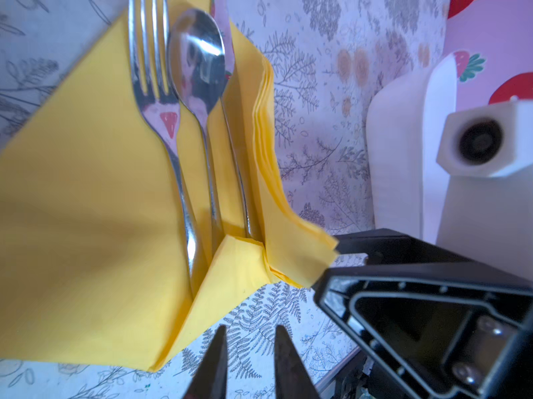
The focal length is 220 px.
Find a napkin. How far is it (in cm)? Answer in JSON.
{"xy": [65, 273], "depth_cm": 10.3}
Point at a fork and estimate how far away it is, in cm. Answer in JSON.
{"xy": [158, 104], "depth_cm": 11.9}
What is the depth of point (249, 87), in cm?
14.9
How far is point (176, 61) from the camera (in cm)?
11.9
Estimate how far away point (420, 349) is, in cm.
10.2
